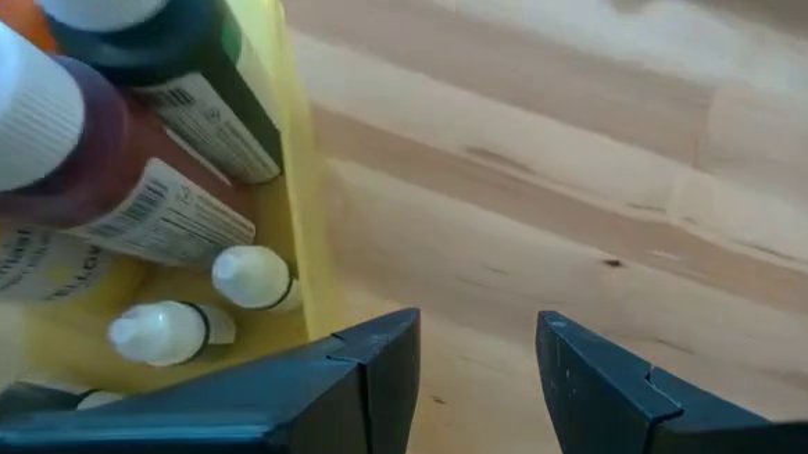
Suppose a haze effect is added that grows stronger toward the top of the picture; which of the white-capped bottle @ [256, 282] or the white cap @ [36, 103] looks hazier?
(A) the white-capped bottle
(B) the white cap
(B)
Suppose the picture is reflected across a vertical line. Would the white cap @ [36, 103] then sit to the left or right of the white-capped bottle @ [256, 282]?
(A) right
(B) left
(A)
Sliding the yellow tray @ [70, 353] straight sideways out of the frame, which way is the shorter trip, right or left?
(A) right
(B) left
(B)
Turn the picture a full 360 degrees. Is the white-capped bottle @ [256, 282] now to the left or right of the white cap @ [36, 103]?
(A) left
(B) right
(B)
